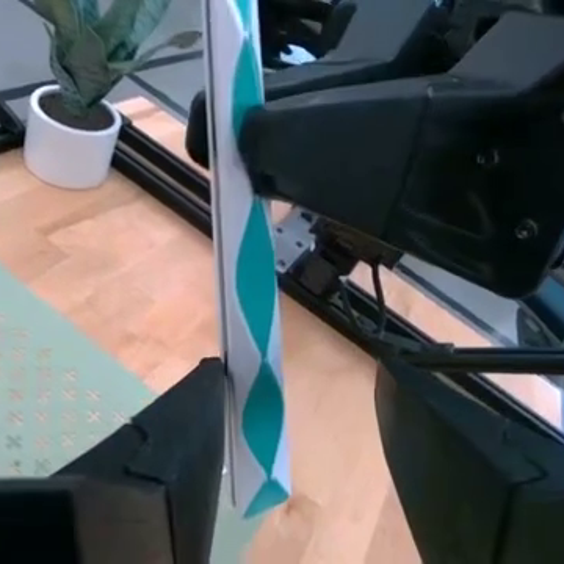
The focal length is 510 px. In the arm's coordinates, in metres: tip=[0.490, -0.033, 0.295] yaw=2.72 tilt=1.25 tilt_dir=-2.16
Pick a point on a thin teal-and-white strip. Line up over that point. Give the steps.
Thin teal-and-white strip: pixel (248, 282)
Going straight down, the gripper lands at: (290, 386)
Gap right in the image: about -0.020 m
Gap up in the image: about 0.004 m
Image right, in the arm's axes = (cos(yaw), sin(yaw)) = (cos(2.72), sin(2.72)) = (-0.912, 0.409)
Image up, in the arm's axes = (-sin(yaw), cos(yaw)) = (-0.409, -0.912)
Move = gap right * image right + gap up * image up = -0.020 * (-0.912, 0.409) + 0.004 * (-0.409, -0.912) = (0.017, -0.012) m
Target = tip + move = (0.490, -0.033) + (0.017, -0.012) = (0.507, -0.045) m
Distance to move = sqrt(0.017^2 + (-0.012)^2) = 0.021 m
Lined up already (within 0.02 m)? 0.021 >= 0.02, so no
